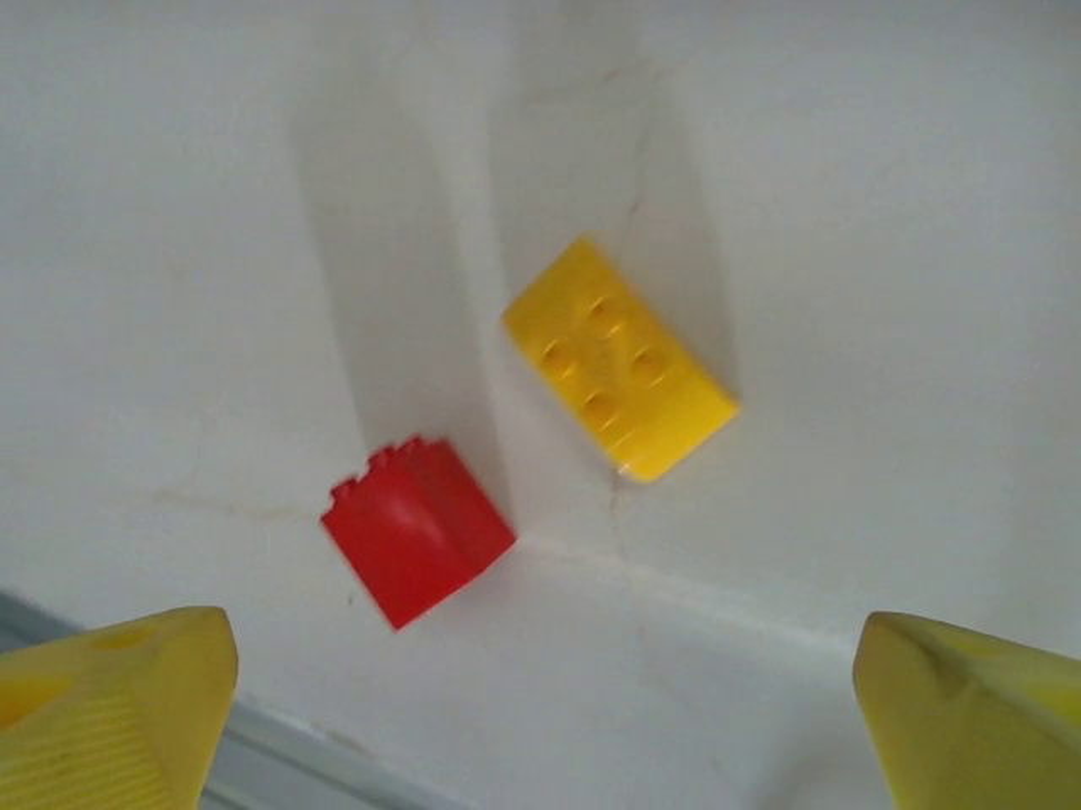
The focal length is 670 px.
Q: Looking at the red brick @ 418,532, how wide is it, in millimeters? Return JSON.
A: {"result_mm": 42}
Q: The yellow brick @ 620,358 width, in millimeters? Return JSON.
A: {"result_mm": 31}
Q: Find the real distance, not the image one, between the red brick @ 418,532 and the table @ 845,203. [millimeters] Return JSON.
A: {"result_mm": 136}
